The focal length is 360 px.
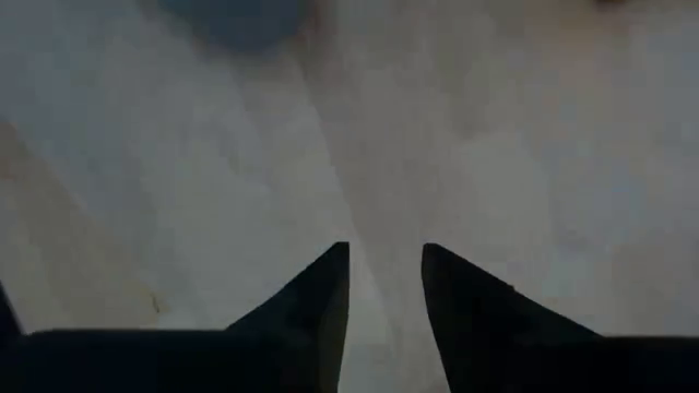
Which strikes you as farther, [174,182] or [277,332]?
[174,182]

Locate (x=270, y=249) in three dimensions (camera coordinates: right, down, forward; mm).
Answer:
(-57, 36, 247)

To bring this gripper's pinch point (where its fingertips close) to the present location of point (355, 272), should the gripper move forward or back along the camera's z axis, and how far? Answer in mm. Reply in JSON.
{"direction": "forward", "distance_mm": 141}

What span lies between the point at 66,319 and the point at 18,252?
0.186ft

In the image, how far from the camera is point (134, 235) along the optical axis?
0.802 feet

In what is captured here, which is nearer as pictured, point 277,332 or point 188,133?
point 277,332

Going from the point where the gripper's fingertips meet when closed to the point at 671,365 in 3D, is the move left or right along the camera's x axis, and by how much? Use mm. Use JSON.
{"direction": "right", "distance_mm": 20}

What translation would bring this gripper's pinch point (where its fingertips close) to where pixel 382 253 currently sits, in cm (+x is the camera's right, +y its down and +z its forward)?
(1.1, 2.1, 14.0)

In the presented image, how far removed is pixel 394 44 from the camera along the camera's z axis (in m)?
0.237

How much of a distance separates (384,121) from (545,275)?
160mm

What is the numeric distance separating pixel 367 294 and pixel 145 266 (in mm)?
157

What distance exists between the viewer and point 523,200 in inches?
9.77

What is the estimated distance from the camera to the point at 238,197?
0.244 m

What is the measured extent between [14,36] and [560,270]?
0.406 meters

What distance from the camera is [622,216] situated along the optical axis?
251 mm

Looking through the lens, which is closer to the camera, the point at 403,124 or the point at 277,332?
the point at 277,332

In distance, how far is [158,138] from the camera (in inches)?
9.42

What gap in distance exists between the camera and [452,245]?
25.0 cm

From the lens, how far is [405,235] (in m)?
0.248

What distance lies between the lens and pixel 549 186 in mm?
248

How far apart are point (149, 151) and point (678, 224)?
377 millimetres

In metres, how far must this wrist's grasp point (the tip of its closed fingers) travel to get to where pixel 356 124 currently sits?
0.149

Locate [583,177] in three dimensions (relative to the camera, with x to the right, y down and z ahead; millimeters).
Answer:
(164, -15, 248)

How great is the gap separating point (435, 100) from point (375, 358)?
18.7cm

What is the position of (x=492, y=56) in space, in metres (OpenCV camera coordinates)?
(0.095, -0.096, 0.239)
